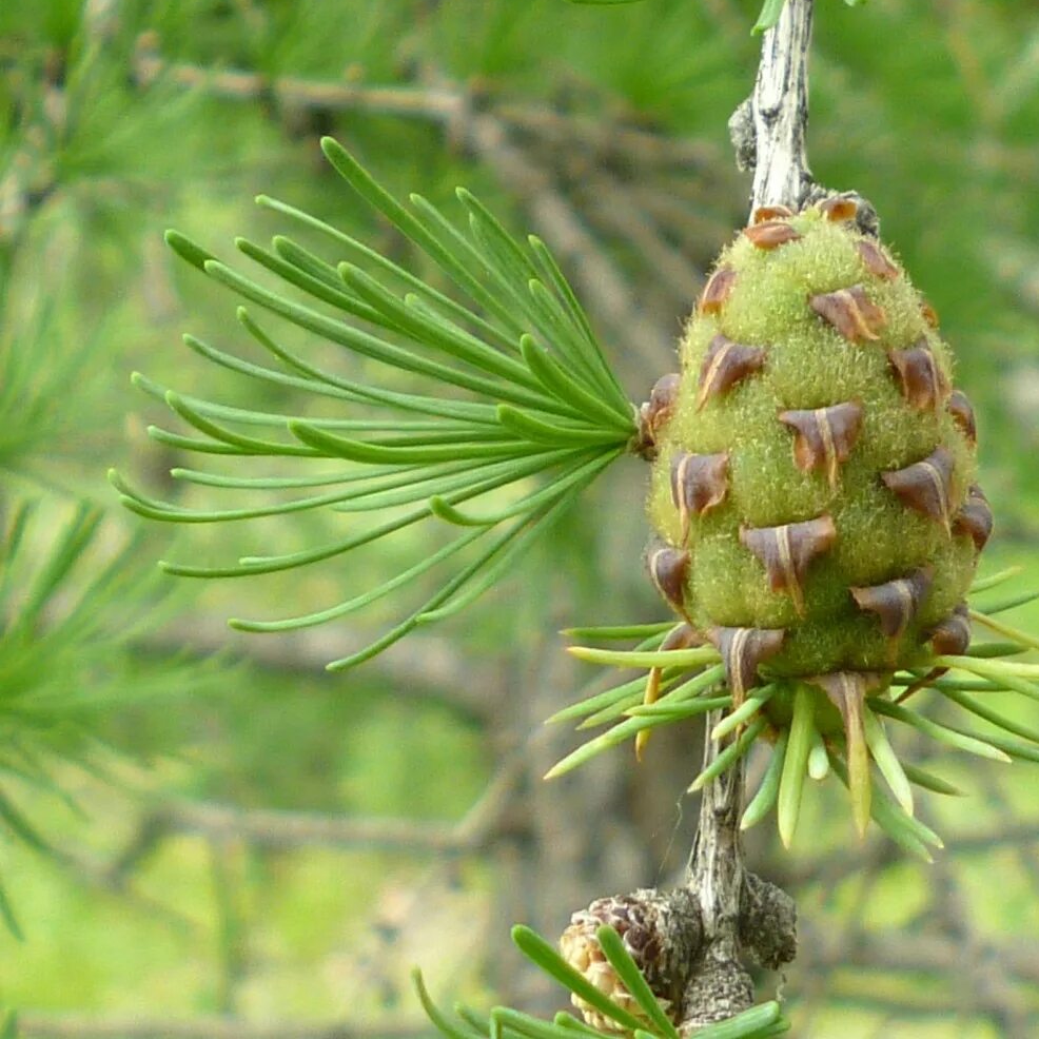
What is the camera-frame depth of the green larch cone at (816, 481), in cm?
28.0
